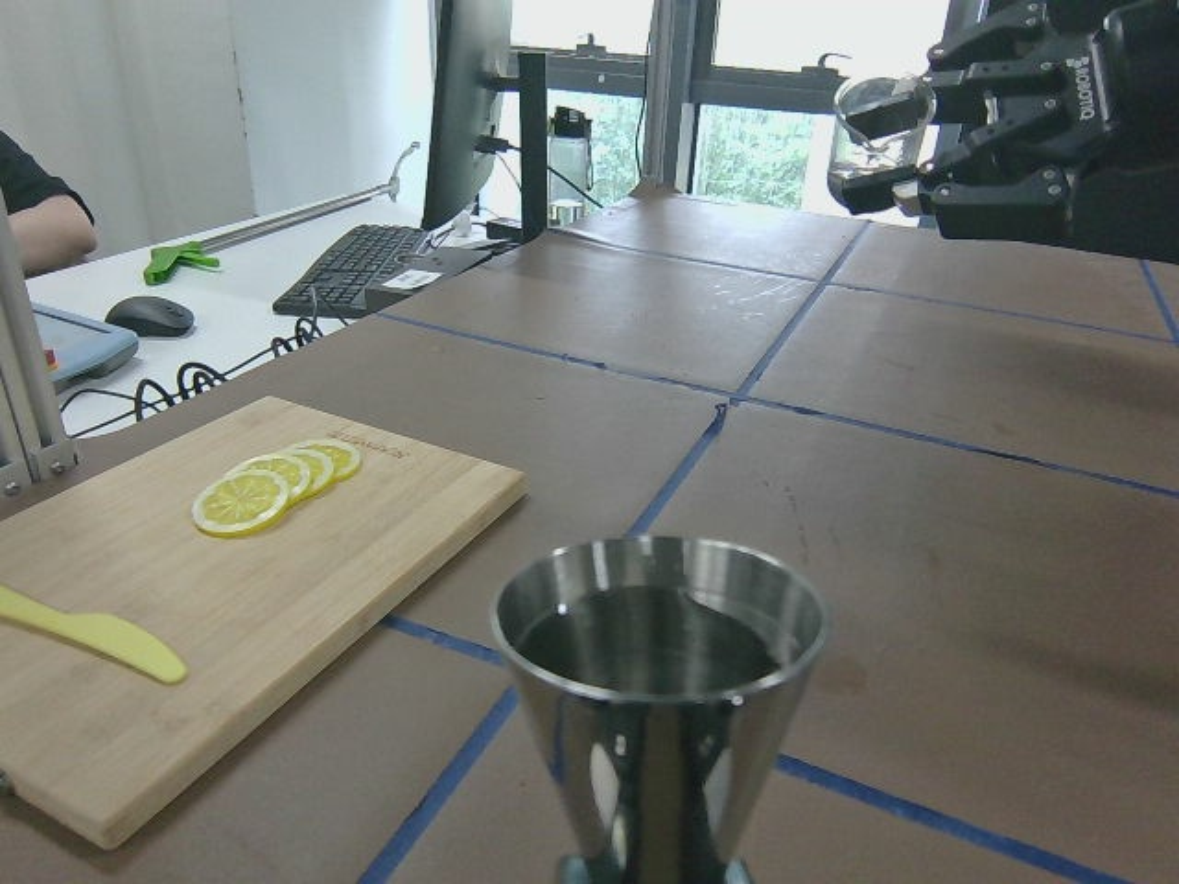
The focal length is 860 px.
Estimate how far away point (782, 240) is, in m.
1.270
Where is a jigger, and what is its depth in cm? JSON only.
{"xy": [660, 654], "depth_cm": 17.8}
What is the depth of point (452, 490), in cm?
56.7
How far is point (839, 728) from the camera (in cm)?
42.3
